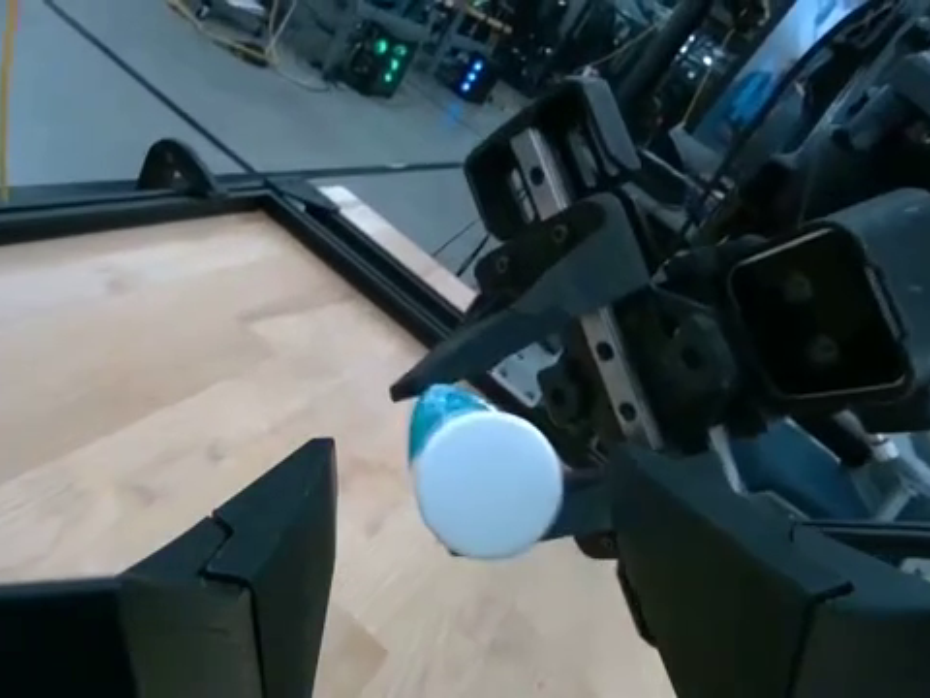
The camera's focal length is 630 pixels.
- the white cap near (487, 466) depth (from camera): 10.1 centimeters
